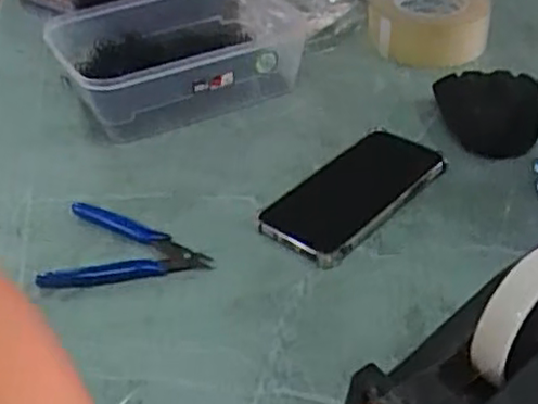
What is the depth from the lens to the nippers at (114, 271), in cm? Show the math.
Edge pixels: (37, 274), (212, 266)
Physical size across the view ≈ 13.3 cm
Size in pixels = √((212 - 37)² + (274 - 266)²) = 175 px
Focal length ≈ 750 px
Depth = focal length × physical size / size in pixels = 750 × 13.3 / 175 = 57.0 cm
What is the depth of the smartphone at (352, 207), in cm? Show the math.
Edge pixels: (288, 246), (411, 140)
Physical size across the view ≈ 13.6 cm
Size in pixels = √((411 - 288)² + (246 - 140)²) = 162 px
Depth = focal length × physical size / size in pixels = 750 × 13.6 / 162 = 63.0 cm
